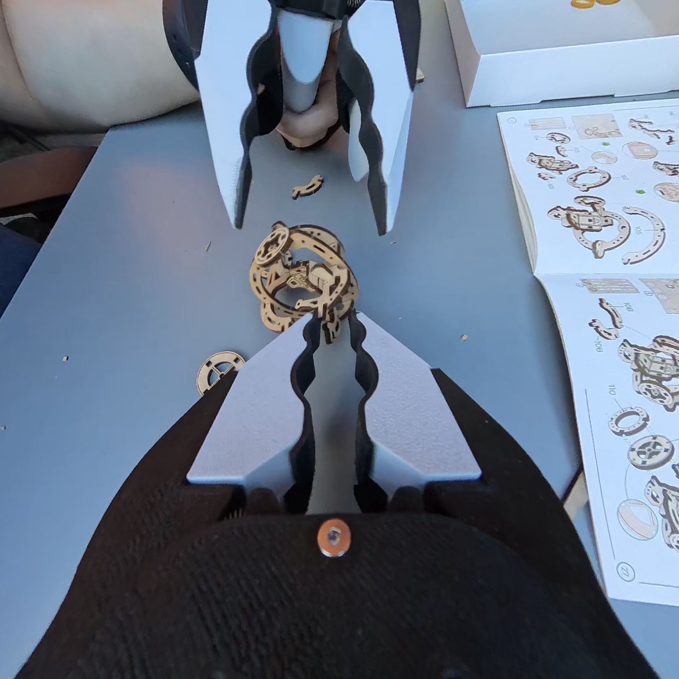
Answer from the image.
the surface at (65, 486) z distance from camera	150 millimeters
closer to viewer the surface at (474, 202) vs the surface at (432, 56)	the surface at (474, 202)
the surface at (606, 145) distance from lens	201 millimeters
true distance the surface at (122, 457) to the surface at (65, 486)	31 millimeters
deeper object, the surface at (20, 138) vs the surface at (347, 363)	the surface at (20, 138)
